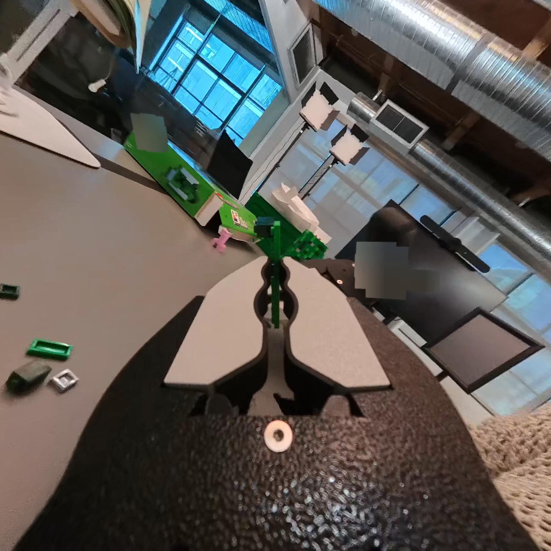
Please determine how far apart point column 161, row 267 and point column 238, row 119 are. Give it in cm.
Approx. 533.5 centimetres.
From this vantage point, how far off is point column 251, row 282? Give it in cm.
Approx. 10.4 centimetres.
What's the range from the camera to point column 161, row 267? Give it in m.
Approx. 0.251 metres.
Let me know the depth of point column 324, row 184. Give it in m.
Approx. 4.330 metres.
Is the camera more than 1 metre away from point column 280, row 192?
No.
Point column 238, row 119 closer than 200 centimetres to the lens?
No.
